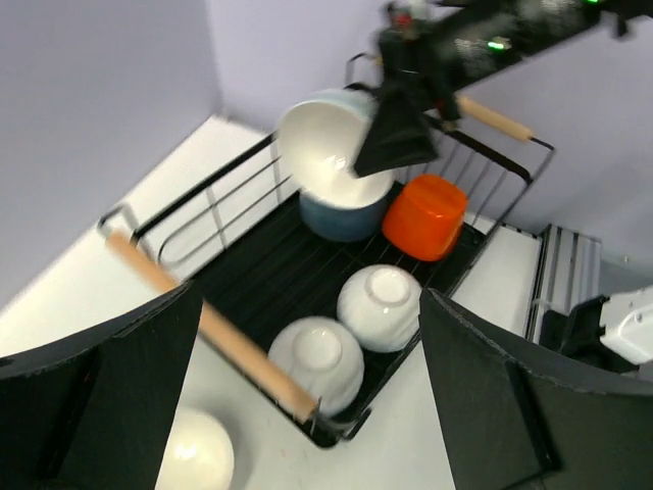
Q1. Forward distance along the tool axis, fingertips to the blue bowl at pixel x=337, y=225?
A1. About 31.9 cm, forward only.

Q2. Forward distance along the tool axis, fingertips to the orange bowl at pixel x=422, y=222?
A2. About 29.5 cm, forward only.

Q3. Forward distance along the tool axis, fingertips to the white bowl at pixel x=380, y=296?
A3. About 18.1 cm, forward only.

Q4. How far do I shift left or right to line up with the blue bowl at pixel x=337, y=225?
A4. Best guess: 2.0 cm to the right.

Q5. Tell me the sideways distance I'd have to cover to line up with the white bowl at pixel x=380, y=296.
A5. Around 7.0 cm to the right.

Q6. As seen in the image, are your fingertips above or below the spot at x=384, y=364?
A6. In the image, the fingertips are above the spot at x=384, y=364.

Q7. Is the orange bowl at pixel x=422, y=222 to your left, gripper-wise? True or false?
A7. False.

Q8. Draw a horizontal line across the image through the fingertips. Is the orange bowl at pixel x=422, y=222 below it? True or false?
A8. False.

